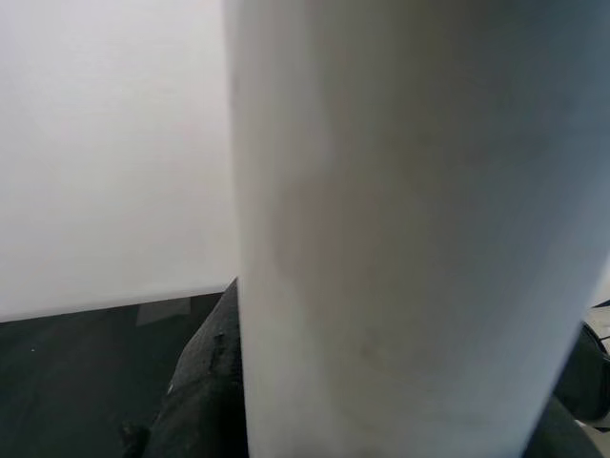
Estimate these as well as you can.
Q1. Camera-to-surface at [575, 157] range in centimeters? Format: JSON
A1. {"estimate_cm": 7.4}

Q2. does the surface at [579, 82] exceed 3.5 cm in distance from the camera
Format: JSON
A2. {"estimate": true}

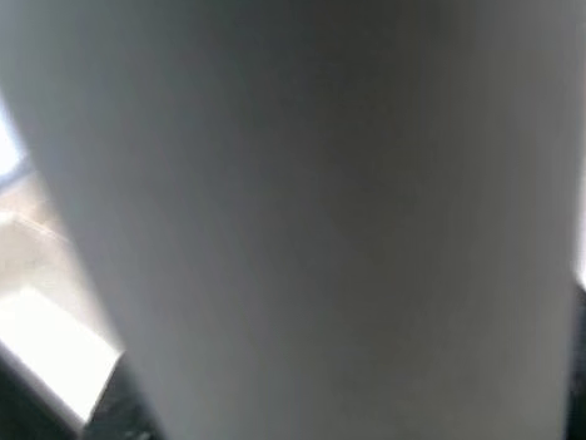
Q3. Camera-to-surface at [237, 100] range in centimeters? Format: JSON
A3. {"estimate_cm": 4.5}

Q4. does the surface at [522, 98] exceed 5.7 cm in distance from the camera
Format: JSON
A4. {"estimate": false}

